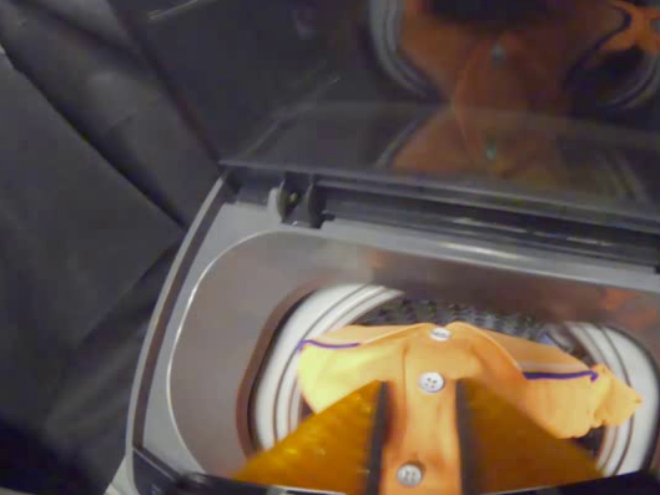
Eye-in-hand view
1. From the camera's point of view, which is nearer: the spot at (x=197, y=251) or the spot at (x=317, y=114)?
The spot at (x=317, y=114).
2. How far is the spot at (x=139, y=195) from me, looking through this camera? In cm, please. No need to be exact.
The spot at (x=139, y=195) sits about 90 centimetres away.
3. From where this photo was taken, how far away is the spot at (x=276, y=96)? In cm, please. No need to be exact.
Around 19 centimetres.
